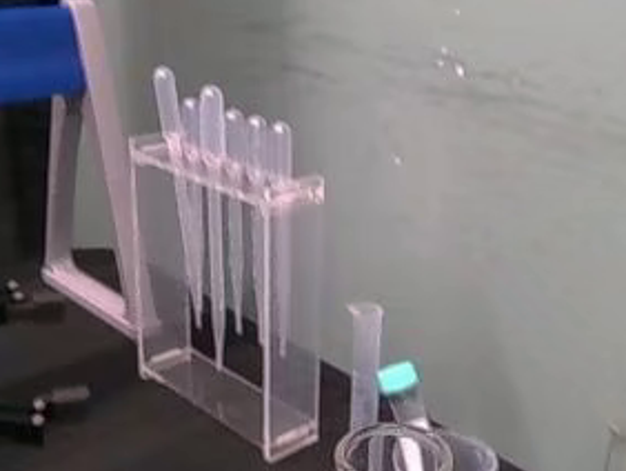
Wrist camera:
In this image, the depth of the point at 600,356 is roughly 33.1 inches.
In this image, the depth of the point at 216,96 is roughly 23.2 inches.
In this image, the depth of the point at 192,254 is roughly 26.8 inches.
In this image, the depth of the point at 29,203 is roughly 40.9 inches.
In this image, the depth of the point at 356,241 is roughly 42.6 inches.
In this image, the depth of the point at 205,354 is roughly 28.4 inches.
